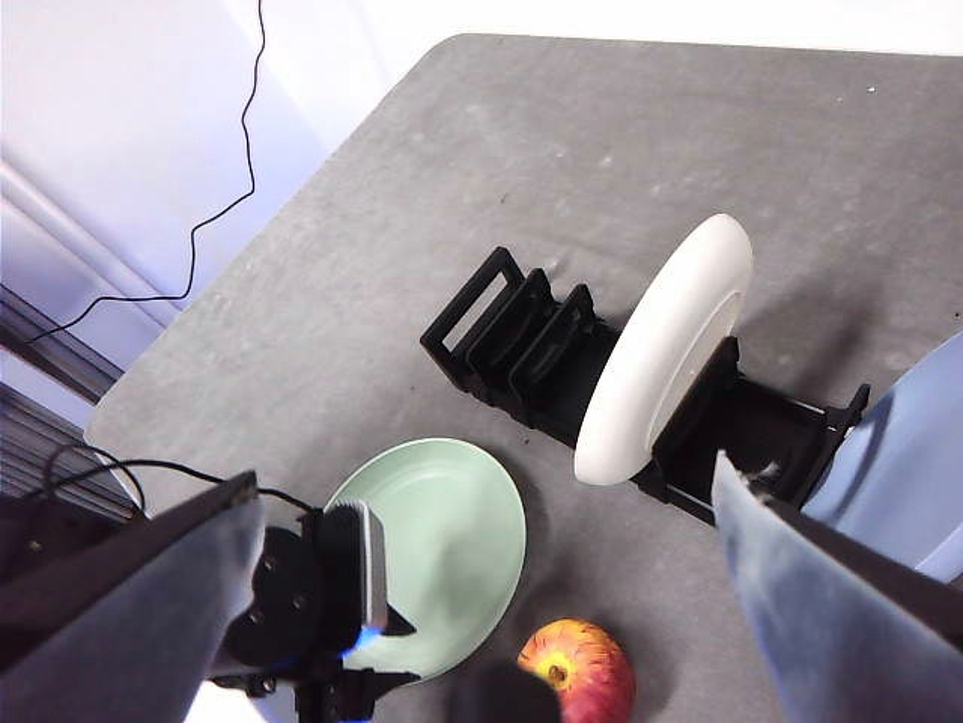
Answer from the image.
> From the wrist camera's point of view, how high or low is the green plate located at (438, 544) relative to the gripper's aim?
274 mm down in the wrist view.
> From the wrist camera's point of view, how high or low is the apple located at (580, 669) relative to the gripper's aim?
247 mm down in the wrist view.
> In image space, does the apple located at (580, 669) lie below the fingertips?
Yes.
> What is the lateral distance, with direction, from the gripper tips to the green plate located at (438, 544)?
Close to 44 mm to the left.
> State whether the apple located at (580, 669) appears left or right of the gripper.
Right for the apple located at (580, 669).
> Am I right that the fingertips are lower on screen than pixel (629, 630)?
No.
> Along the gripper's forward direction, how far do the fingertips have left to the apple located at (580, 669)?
197 mm.
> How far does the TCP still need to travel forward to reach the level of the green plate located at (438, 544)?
Still 353 mm.
